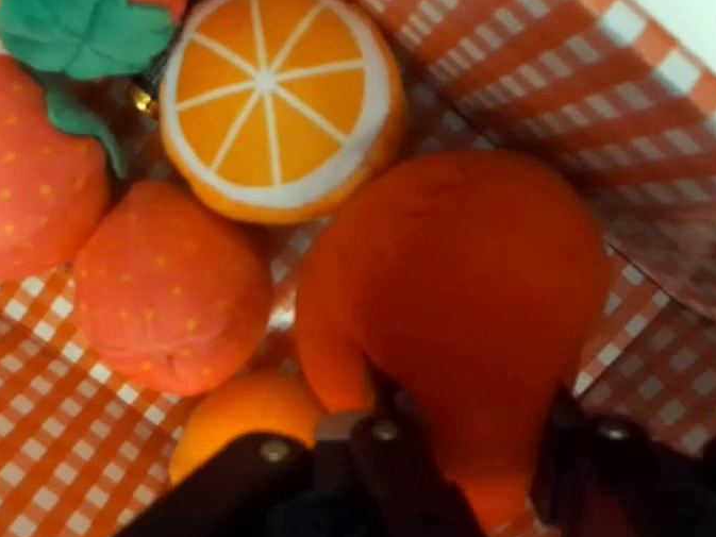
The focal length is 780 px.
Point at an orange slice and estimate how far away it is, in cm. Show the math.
Location: (271, 94)
Endpoints: (180, 172), (371, 26)
Size in the image = √((371 - 180)² + (172 - 26)²) = 240 px
True size ≈ 5.3 cm
Distance = focal length · true size / size in the image = 780 · 5.3 / 240 = 17.2 cm
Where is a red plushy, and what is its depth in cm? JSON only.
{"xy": [463, 264], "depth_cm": 13.7}
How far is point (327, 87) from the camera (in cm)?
16.6
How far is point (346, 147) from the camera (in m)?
0.168
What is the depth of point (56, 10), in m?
0.161
